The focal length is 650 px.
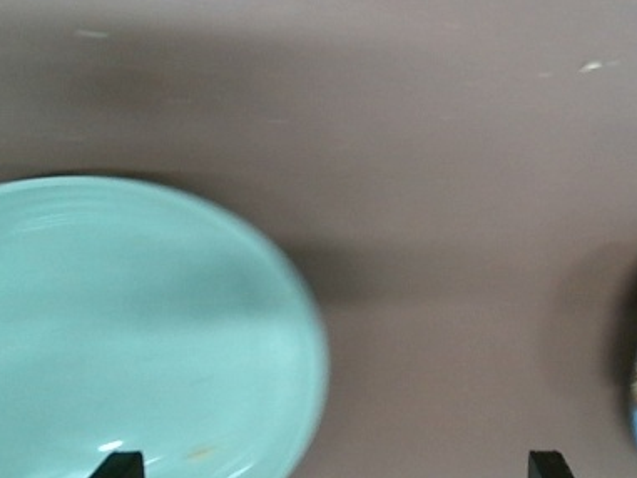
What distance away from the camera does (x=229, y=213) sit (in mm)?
286

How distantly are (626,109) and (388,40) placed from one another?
136mm

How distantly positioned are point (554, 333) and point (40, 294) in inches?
10.34

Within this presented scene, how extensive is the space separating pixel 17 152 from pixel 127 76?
0.166 feet

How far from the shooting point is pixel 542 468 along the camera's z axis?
0.136 m

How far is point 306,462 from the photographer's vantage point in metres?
0.349

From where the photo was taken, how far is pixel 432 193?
307mm

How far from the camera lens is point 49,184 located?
24.3 centimetres

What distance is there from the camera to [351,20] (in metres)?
0.266

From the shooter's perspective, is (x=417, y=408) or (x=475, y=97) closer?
(x=475, y=97)

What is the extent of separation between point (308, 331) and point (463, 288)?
0.279 feet

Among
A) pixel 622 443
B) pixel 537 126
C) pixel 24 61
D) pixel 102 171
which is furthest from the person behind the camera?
pixel 622 443

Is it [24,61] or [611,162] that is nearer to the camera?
[24,61]

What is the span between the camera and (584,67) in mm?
301

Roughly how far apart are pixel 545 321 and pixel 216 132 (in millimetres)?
210

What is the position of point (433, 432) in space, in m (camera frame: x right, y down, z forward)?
(0.066, 0.109, 0.364)

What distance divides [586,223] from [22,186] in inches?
10.52

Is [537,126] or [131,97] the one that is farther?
[537,126]

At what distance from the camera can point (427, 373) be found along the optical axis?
1.140 ft

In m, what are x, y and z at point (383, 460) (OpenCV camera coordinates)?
(0.037, 0.124, 0.363)

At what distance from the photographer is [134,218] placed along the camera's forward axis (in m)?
0.261

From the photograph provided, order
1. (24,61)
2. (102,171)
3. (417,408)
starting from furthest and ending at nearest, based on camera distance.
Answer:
(417,408), (102,171), (24,61)

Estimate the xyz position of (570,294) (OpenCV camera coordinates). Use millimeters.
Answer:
(142, 32, 353)
